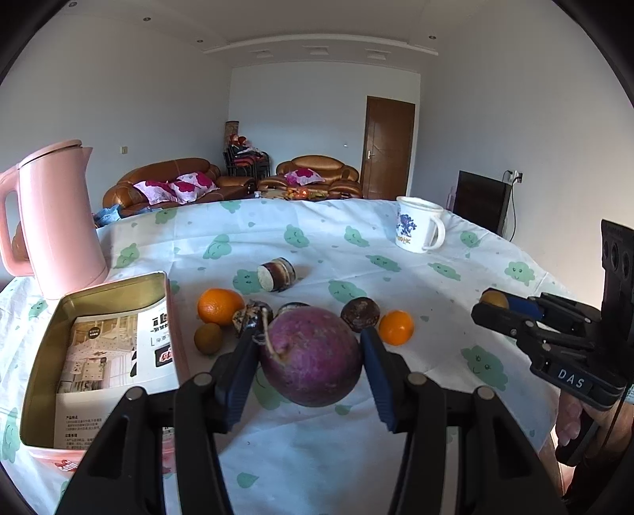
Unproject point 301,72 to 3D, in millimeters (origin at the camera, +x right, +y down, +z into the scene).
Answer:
(-155, -3617, 3311)

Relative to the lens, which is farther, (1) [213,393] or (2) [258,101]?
(2) [258,101]

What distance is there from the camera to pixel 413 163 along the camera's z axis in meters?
3.810

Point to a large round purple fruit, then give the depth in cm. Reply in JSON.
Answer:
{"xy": [313, 364], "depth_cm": 9.3}

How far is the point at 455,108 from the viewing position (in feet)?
6.920

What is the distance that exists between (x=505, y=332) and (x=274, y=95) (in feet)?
15.841

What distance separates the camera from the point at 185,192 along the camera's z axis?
229.7 centimetres

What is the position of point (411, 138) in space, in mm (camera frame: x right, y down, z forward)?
(1820, -2385, 3613)

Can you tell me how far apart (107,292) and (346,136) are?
439.3cm

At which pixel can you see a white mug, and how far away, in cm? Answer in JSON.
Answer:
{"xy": [417, 230], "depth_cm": 42.6}

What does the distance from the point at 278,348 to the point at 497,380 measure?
0.230m

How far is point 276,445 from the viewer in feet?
0.430

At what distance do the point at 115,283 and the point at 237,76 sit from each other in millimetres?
5131

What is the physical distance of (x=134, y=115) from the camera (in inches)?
72.74

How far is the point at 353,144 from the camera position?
12.563 ft

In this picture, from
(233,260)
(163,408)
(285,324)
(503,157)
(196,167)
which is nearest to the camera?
(163,408)

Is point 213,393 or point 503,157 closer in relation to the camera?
point 213,393

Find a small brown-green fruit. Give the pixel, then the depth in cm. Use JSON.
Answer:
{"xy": [208, 338], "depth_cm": 19.4}

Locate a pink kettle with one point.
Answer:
[60, 222]

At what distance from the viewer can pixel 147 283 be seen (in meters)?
0.229

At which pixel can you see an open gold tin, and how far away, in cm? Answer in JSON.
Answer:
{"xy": [115, 284], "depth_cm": 20.8}

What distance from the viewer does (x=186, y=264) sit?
0.346 m
